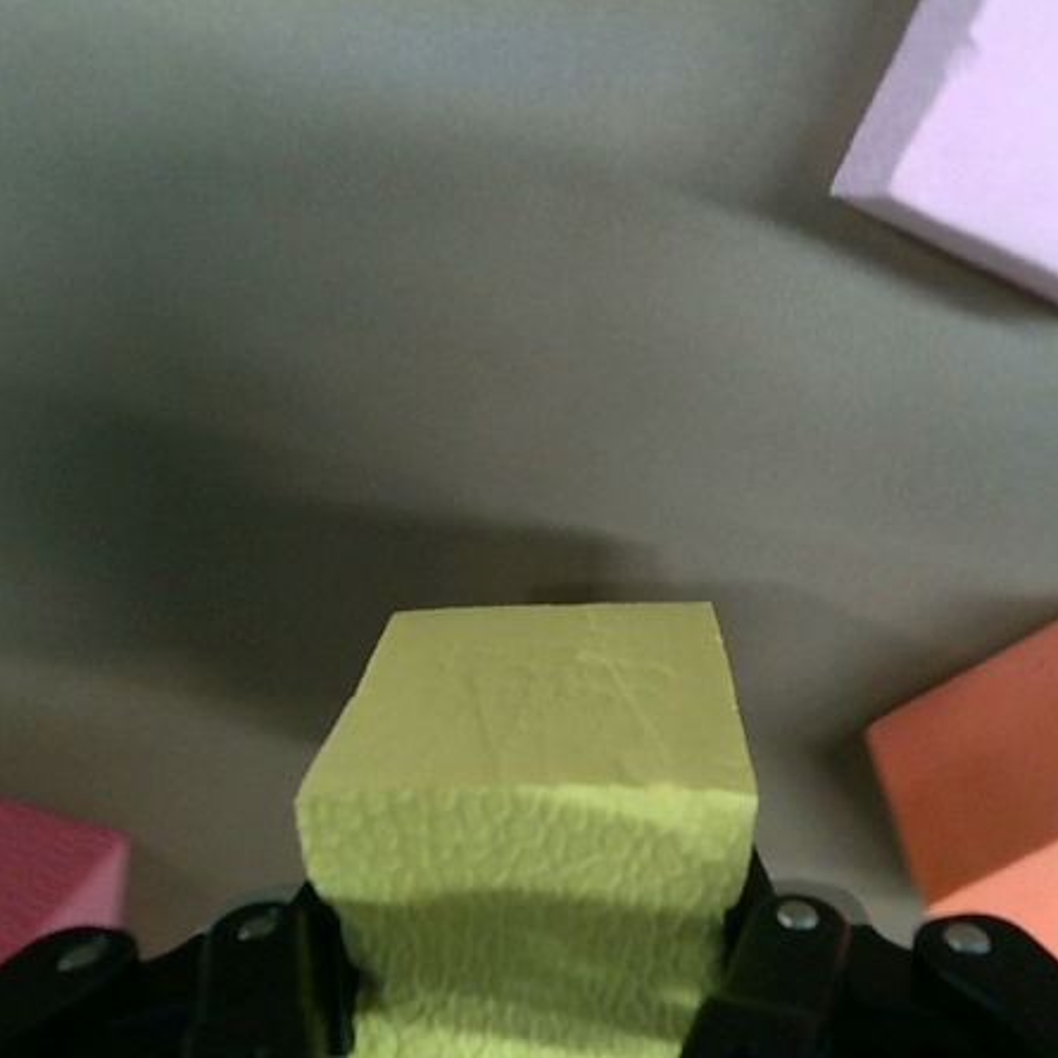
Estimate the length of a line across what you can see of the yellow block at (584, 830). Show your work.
Real span ≈ 5.6 cm
Opposite edges: (300, 830), (752, 830)
Apparent span = 752 - 300 = 452 px
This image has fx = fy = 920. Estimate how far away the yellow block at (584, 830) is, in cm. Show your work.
Distance from the camera = focal length × real span / apparent span = 920 × 5.6 / 452 = 11.4 cm
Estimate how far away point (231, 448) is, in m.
0.208
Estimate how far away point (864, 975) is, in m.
0.106
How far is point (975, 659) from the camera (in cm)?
21.1
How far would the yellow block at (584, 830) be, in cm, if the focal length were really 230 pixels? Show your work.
Distance from the camera = focal length × real span / apparent span = 230 × 5.6 / 452 = 2.8 cm
